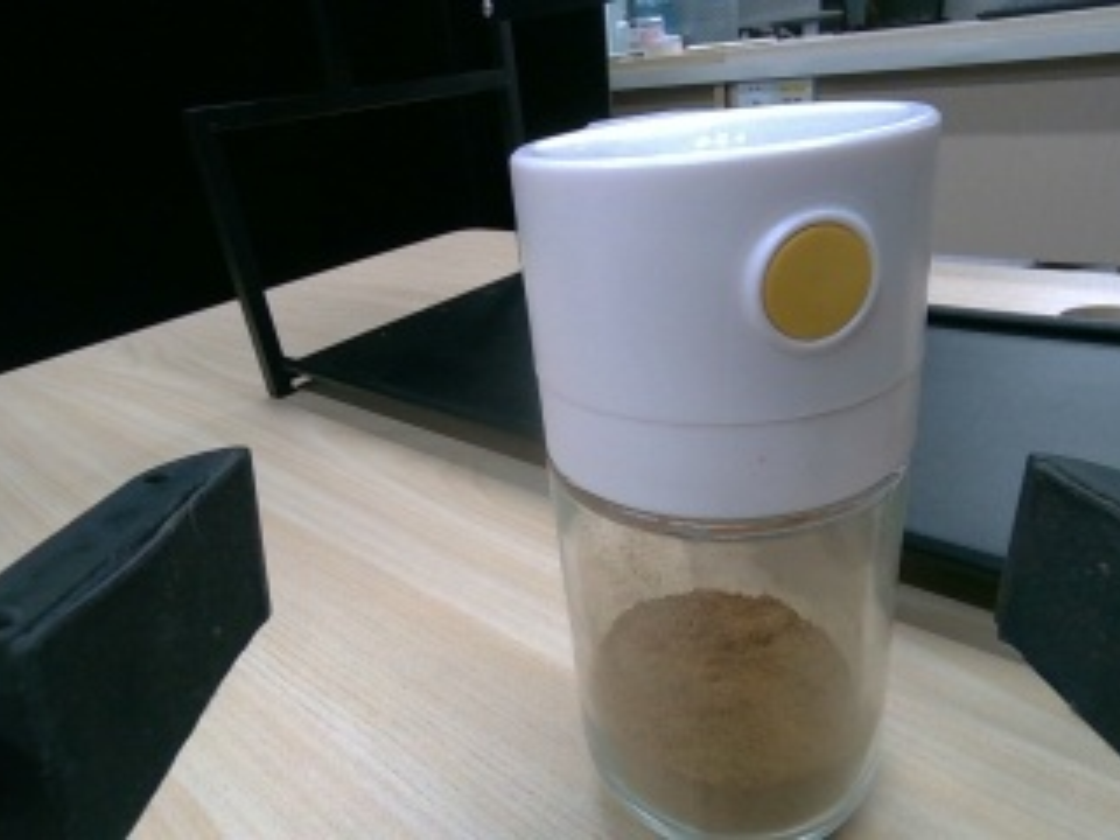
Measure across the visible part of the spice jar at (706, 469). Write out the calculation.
True size ~ 5.3 cm
Edges: (551, 469), (901, 469)
Apparent size = 901 - 551 = 350 px
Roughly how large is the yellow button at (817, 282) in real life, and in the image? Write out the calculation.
True size ~ 1.4 cm
Edges: (817, 225), (817, 337)
Apparent size = 337 - 225 = 112 px
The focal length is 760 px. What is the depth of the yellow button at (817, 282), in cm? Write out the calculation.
Distance from the camera = focal length * true size / apparent size = 760 * 1.4 / 112 = 9.5 cm
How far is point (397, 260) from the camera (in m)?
0.67
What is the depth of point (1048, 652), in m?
0.09
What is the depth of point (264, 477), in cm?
32.1
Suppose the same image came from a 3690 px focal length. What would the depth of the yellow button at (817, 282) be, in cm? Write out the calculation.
Distance from the camera = focal length * true size / apparent size = 3690 * 1.4 / 112 = 46.1 cm
